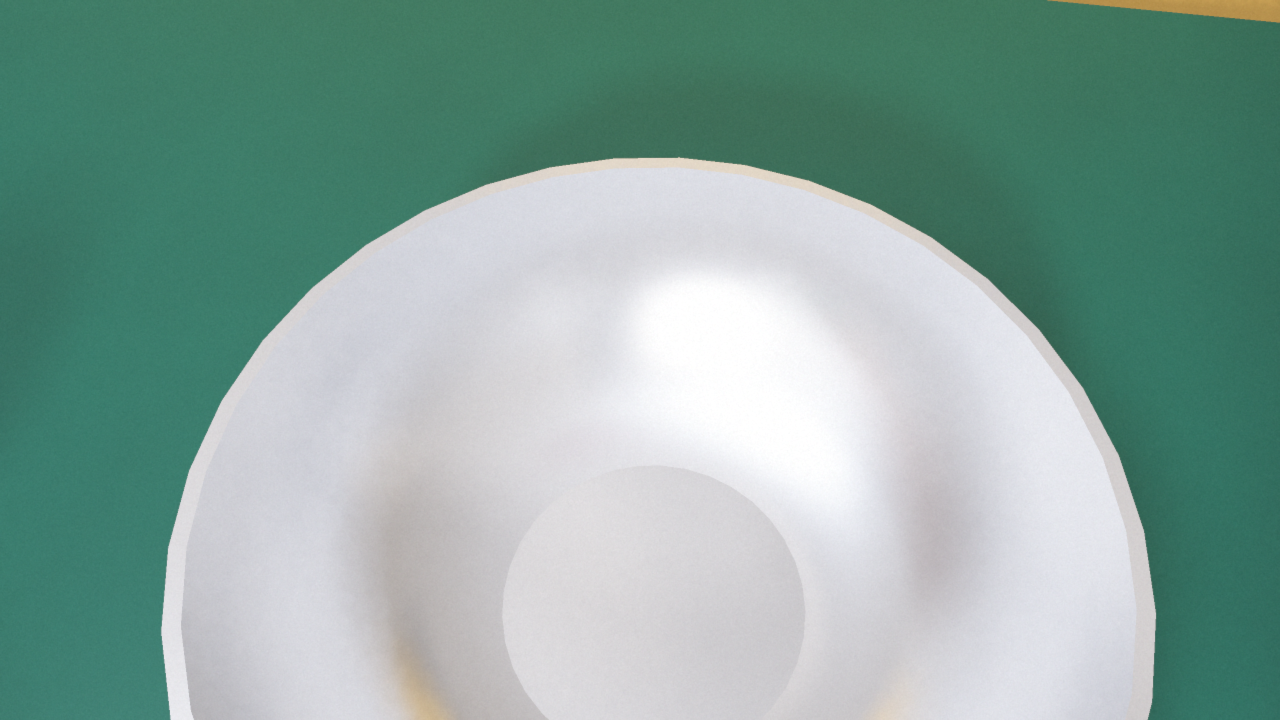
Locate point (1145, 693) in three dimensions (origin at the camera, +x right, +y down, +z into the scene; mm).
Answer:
(78, 51, 145)

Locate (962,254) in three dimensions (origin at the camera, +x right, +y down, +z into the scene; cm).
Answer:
(9.1, -3.0, 26.5)

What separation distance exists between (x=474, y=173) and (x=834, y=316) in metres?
0.124

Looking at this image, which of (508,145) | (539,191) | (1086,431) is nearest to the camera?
(1086,431)

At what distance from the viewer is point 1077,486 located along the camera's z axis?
17.3cm

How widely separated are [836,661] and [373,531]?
3.99 inches

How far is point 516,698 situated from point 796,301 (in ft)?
0.349

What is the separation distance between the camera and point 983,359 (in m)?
0.193

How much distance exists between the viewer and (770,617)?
20.4 centimetres

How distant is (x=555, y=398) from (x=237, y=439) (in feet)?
0.247

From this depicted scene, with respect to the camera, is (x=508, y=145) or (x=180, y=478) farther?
(x=508, y=145)

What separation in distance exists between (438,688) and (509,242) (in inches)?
3.78

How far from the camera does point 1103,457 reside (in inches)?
6.59

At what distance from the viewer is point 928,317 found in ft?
0.659

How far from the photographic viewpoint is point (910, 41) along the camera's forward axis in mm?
315

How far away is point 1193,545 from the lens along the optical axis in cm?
21.8

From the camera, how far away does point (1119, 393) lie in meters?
0.240

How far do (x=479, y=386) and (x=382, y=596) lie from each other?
0.051m

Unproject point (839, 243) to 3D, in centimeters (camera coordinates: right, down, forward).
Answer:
(4.4, -2.6, 20.7)

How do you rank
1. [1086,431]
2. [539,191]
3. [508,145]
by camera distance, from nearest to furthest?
[1086,431] → [539,191] → [508,145]

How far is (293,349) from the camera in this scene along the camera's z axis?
0.606ft

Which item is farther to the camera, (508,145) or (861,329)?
(508,145)
